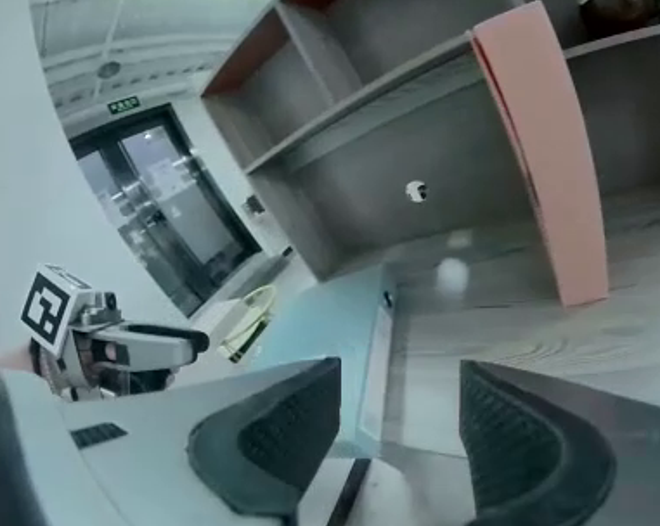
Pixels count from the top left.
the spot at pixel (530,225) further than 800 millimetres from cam Nope.
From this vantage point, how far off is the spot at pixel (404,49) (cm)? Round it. Roughly 37 centimetres from the viewpoint.
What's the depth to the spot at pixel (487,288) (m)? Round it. Its depth is about 0.35 metres.
